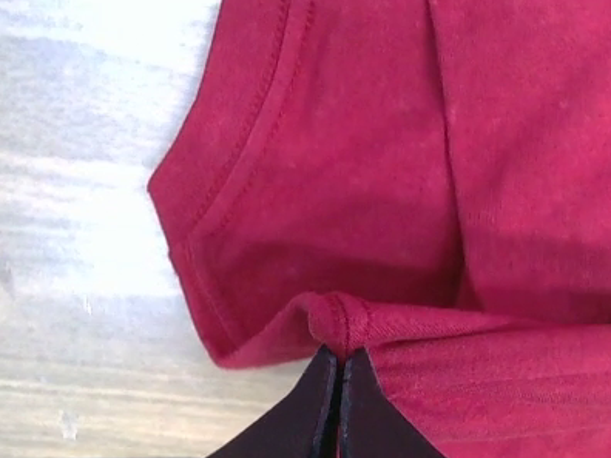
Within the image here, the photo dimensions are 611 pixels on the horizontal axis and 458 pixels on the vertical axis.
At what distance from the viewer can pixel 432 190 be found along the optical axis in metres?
0.199

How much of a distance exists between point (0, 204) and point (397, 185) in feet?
0.407

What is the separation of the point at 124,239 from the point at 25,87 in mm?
52

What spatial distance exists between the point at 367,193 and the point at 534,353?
0.076 meters

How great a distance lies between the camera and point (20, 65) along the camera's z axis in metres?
0.186

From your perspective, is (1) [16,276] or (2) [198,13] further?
(1) [16,276]

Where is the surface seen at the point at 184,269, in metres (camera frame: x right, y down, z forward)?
(-0.038, 0.013, 0.199)

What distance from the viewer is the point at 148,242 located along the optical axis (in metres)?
0.203

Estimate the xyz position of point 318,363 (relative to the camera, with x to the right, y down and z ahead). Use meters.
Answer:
(0.003, 0.029, 0.127)

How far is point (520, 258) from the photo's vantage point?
0.658 ft

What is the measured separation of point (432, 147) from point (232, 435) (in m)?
0.129

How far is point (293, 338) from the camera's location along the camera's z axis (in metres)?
0.184

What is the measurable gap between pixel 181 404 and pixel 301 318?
0.248 ft

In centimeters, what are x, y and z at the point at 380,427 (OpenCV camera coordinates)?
(1.1, 3.0, 8.9)

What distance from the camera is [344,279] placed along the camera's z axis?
20.6 centimetres

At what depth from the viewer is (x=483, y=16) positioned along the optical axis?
0.600 ft

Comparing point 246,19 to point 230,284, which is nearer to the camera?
point 246,19

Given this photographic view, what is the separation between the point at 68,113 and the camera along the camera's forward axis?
0.190 metres

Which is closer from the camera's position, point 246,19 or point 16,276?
point 246,19

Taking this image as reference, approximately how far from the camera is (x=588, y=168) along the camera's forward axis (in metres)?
0.195
